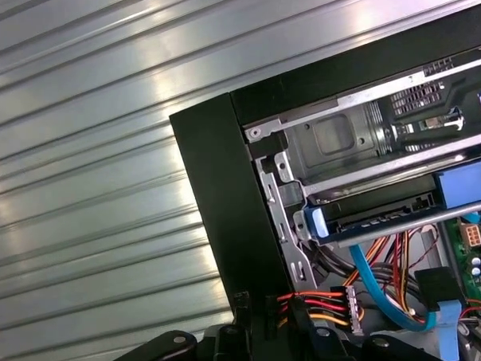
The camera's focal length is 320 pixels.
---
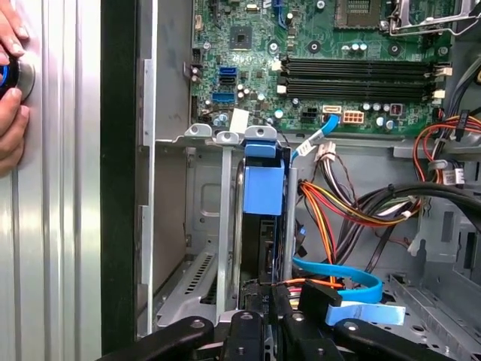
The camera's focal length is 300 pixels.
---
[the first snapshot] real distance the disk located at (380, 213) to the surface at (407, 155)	4 centimetres
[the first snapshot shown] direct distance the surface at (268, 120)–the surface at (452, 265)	28 centimetres
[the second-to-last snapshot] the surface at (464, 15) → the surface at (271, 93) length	10 centimetres
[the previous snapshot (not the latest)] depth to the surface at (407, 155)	18 centimetres
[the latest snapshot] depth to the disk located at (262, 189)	17 centimetres
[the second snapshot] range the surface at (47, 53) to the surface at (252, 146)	31 centimetres
